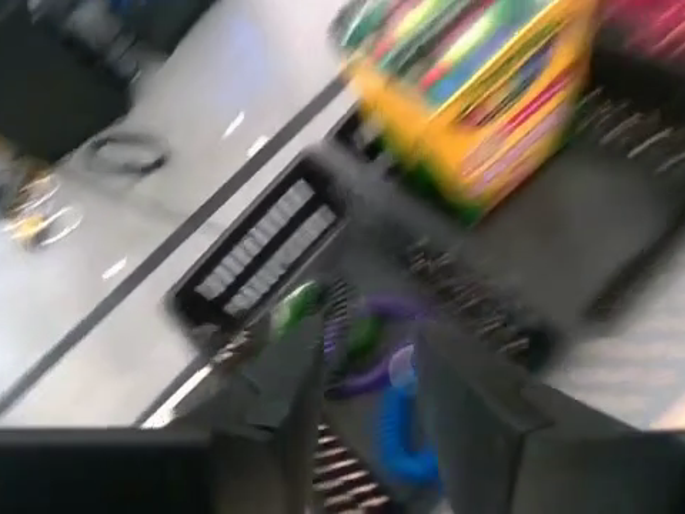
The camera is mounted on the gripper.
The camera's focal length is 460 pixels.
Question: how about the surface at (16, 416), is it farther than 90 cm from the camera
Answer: Yep.

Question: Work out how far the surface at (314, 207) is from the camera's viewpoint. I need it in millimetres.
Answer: Around 257 mm.

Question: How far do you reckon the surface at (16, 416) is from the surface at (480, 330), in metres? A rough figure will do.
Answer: Around 1.98 m.

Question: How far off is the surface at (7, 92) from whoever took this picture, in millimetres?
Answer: Around 1732 mm.

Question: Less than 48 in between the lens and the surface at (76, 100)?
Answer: Nope.

